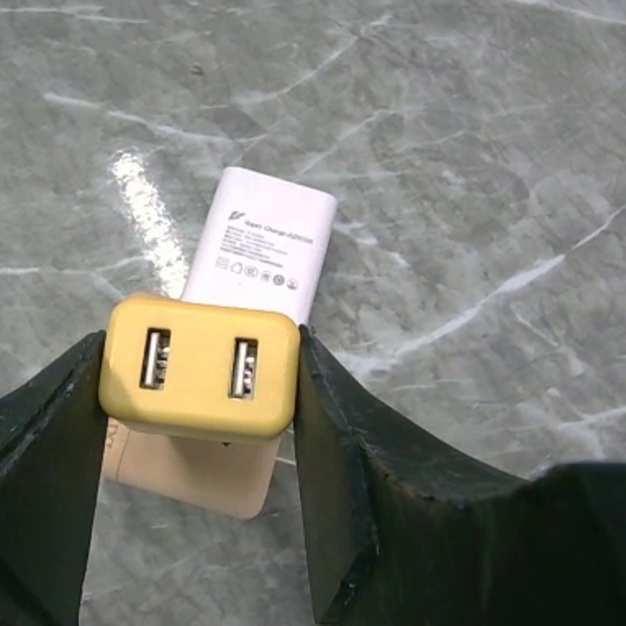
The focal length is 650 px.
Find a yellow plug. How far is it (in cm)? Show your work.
Position in the image: (189, 371)
Opposite edges: (191, 436), (208, 306)
Apparent span = √((208 − 191)² + (436 − 306)²) = 131 px
Real span ≈ 2.6 cm
Distance = focal length × real span / apparent span = 650 × 2.6 / 131 = 12.9 cm
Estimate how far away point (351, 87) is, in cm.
28.4
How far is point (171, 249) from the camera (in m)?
0.26
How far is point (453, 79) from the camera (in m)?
0.29
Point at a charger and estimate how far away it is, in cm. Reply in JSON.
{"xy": [266, 233], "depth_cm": 23.3}
